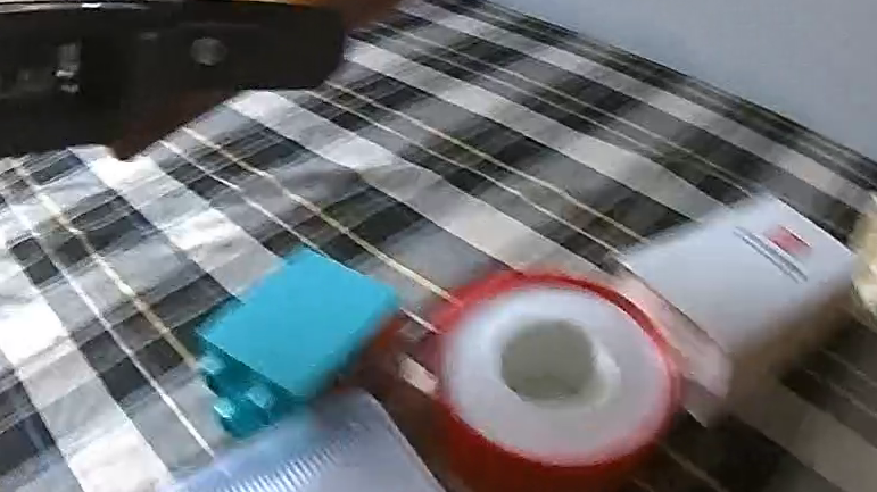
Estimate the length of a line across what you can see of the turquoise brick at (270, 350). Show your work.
Real size ≈ 4.6 cm
Endpoints: (212, 394), (370, 276)
Size in pixels = √((370 − 212)² + (394 − 276)²) = 197 px
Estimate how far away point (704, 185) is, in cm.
25.2
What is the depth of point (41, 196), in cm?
23.6
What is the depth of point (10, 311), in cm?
18.9
